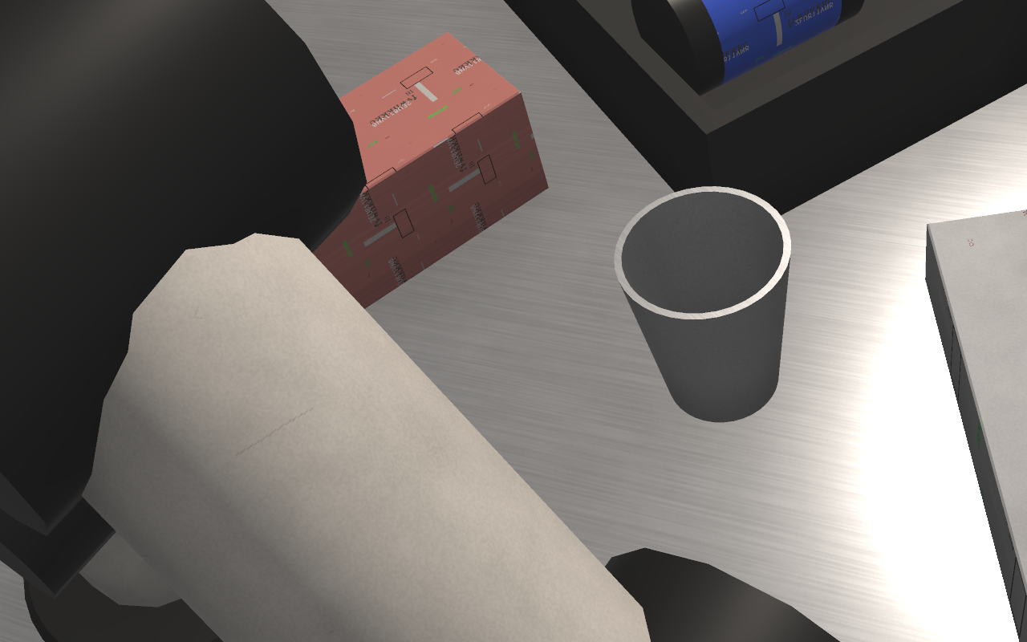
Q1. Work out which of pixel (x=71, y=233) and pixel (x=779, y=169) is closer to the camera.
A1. Pixel (x=71, y=233)

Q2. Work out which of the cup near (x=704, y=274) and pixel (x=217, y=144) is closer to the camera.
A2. Pixel (x=217, y=144)

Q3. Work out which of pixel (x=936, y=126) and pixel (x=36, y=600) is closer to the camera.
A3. Pixel (x=36, y=600)

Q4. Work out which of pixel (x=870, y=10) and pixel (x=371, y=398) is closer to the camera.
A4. Pixel (x=371, y=398)

